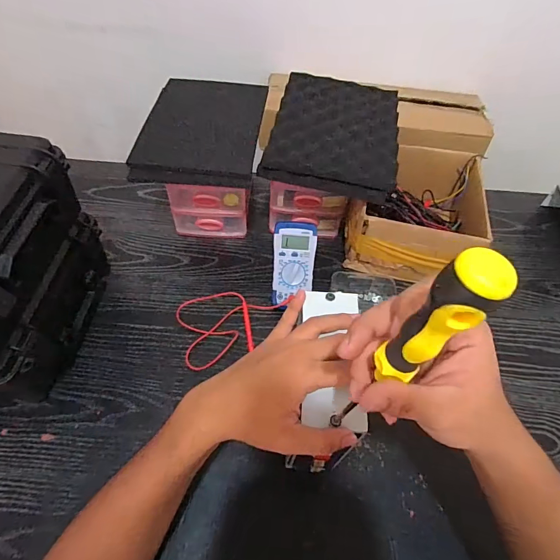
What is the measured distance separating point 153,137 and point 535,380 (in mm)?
711

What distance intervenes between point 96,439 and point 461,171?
731 millimetres

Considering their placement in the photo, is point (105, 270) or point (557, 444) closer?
point (557, 444)

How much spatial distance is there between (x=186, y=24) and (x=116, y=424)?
1283 millimetres

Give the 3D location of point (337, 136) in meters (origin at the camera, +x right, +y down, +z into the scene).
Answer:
(0.090, -0.223, 0.592)

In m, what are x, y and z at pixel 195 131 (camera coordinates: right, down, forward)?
(-0.145, -0.253, 0.648)

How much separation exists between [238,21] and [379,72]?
548mm

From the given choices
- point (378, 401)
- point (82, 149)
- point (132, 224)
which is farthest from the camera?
point (82, 149)

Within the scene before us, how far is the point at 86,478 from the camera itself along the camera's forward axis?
1.610 ft

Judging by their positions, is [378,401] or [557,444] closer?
[378,401]

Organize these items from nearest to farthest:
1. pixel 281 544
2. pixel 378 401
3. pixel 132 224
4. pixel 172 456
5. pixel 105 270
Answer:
pixel 378 401 → pixel 172 456 → pixel 281 544 → pixel 105 270 → pixel 132 224

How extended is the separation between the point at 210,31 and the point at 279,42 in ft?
0.806

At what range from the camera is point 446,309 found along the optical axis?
170 mm

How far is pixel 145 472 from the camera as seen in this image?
340 mm

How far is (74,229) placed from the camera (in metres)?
0.539

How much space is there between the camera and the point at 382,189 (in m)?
0.553

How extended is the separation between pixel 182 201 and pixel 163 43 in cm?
92.7

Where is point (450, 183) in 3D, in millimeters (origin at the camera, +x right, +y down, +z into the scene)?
(318, -179, 710)

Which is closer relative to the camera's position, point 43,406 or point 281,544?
point 281,544

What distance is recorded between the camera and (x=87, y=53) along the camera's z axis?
1.242m

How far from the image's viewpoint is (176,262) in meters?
0.677

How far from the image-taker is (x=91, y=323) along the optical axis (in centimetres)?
58.6

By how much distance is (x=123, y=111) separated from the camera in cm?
134.8
